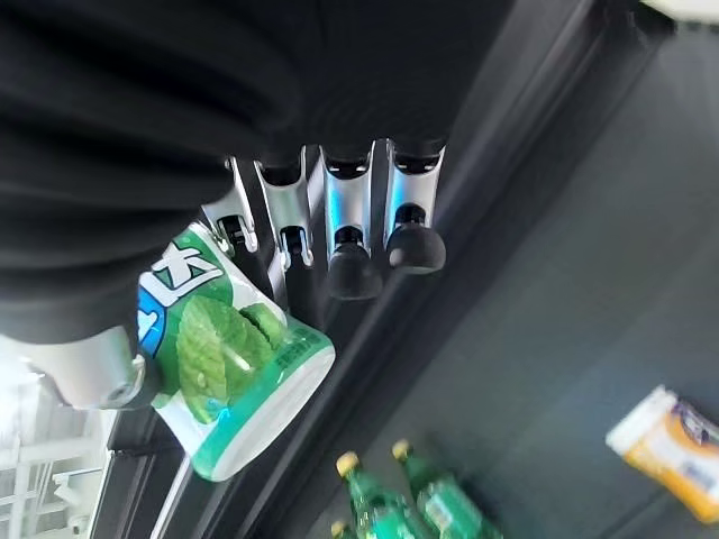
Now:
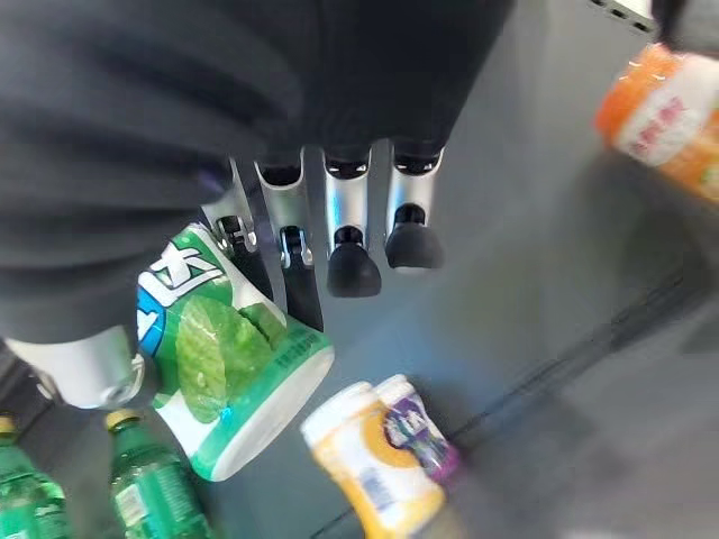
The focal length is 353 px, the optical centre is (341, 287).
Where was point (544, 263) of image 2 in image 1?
out of view
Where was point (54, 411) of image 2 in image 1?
[325, 479]
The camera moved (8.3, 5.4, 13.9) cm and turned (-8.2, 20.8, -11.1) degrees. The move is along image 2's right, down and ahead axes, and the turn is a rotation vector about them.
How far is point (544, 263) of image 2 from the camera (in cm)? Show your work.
In image 1: out of view, so can't triangulate
Depth ≈ 28.2 cm
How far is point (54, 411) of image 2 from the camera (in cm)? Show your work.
In image 1: (325, 479)
Lens distortion: small
Corrected for the turn = (325, 479) rotated by (8.2, -20.8, 11.1) degrees = (160, 414)
Parallax in x = 160 - 54 = 106 px
Pixels from centre = 160 - 341 = -181 px
Depth = (focal length * move right - pixels from centre * move ahead) / parallax = (353 * 8.3 - (-181) * 13.9) / 106 = (2929.9 - (-2515.9)) / 106 = 5445.8 / 106 = 51.4 cm
